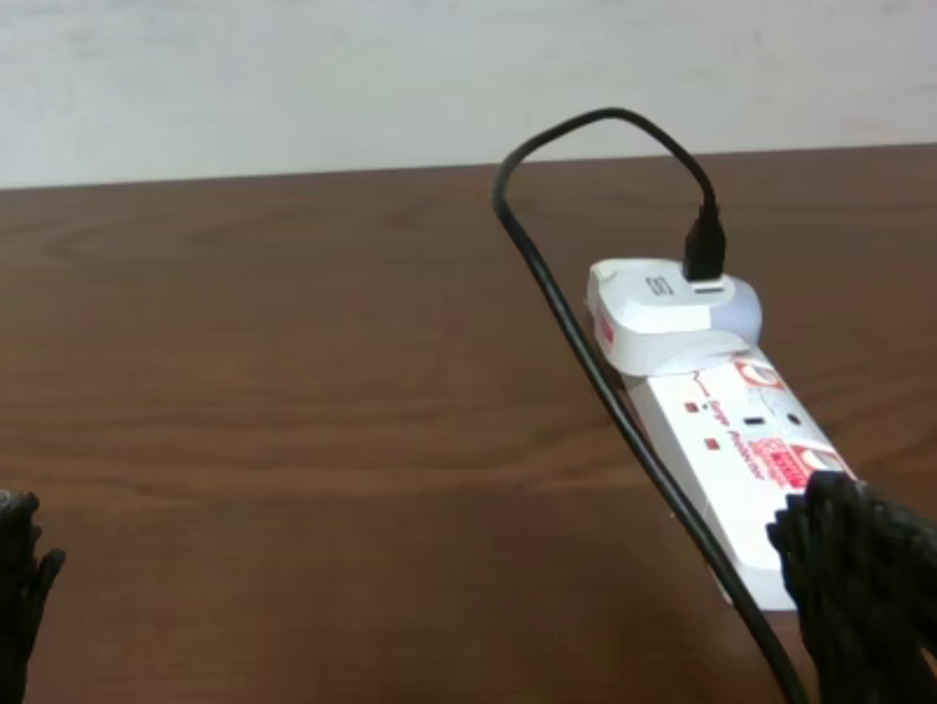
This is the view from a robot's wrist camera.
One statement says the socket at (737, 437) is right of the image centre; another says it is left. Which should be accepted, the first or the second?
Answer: The first
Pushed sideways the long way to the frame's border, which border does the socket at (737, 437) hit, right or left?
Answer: Left
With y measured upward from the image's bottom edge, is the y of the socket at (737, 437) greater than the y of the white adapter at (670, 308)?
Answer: No
